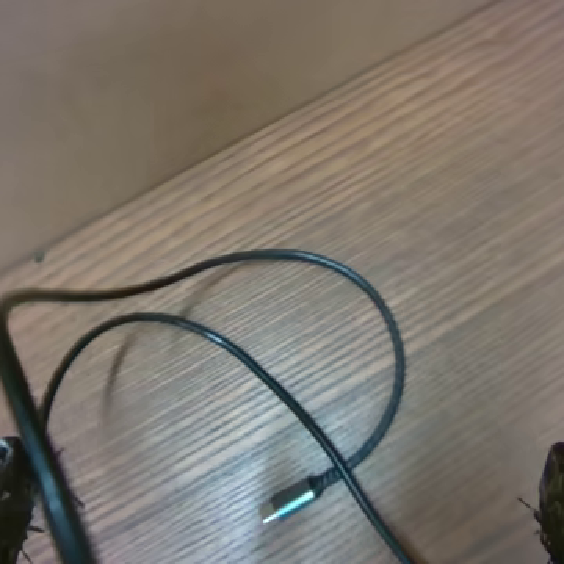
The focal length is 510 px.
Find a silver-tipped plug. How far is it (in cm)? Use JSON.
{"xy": [285, 503], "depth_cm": 24.5}
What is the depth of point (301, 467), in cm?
25.1
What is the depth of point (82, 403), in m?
0.279
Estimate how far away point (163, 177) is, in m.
0.321
